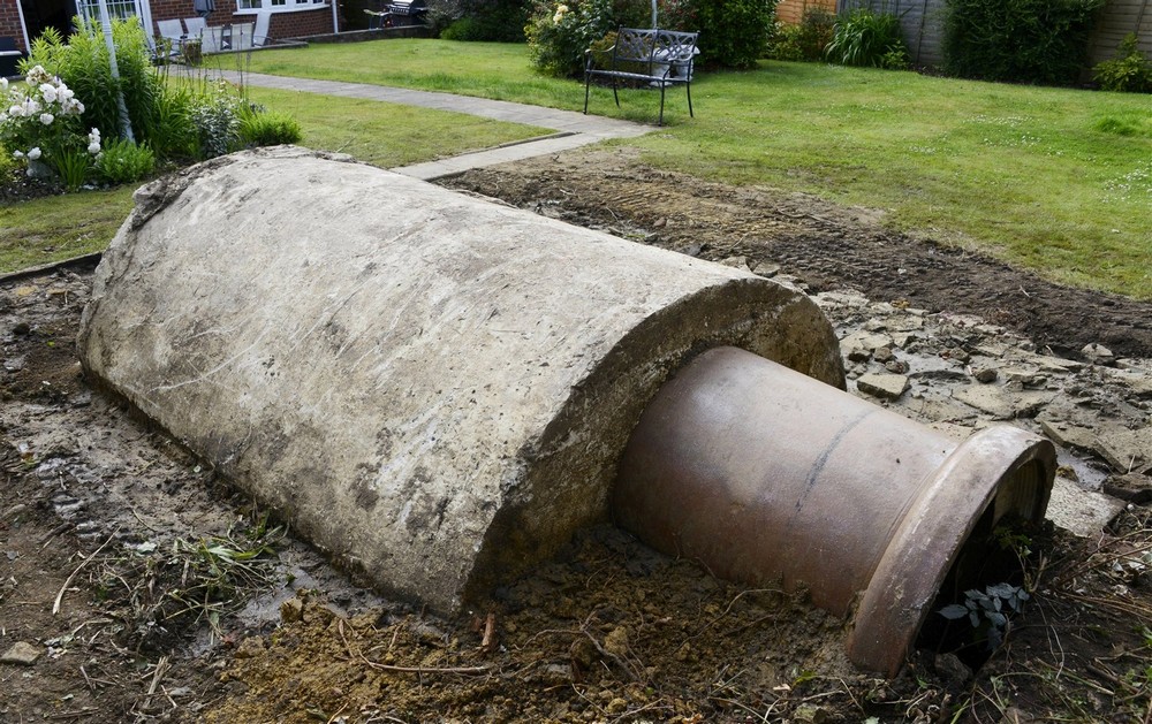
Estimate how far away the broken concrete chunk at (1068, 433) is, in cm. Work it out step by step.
Endpoints: (1040, 426), (1096, 440)
Physical size ≈ 24.4 cm
Size in the image = √((1096 − 1040)² + (440 − 426)²) = 58 px
Focal length ≈ 970 px
Distance = focal length × physical size ÷ size in the image = 970 × 24.4 ÷ 58 = 408.1 cm
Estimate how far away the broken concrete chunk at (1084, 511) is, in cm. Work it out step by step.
Endpoints: (1054, 480), (1122, 509)
Physical size ≈ 27.0 cm
Size in the image = √((1122 − 1054)² + (509 − 480)²) = 74 px
Distance = focal length × physical size ÷ size in the image = 970 × 27.0 ÷ 74 = 353.9 cm
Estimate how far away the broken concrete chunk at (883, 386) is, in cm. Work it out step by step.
Endpoints: (856, 380), (908, 387)
Physical size ≈ 24.8 cm
Size in the image = √((908 − 856)² + (387 − 380)²) = 52 px
Distance = focal length × physical size ÷ size in the image = 970 × 24.8 ÷ 52 = 462.6 cm
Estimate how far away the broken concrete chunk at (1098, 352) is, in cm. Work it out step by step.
Endpoints: (1081, 351), (1115, 358)
Physical size ≈ 17.5 cm
Size in the image = √((1115 − 1081)² + (358 − 351)²) = 35 px
Distance = focal length × physical size ÷ size in the image = 970 × 17.5 ÷ 35 = 485.0 cm
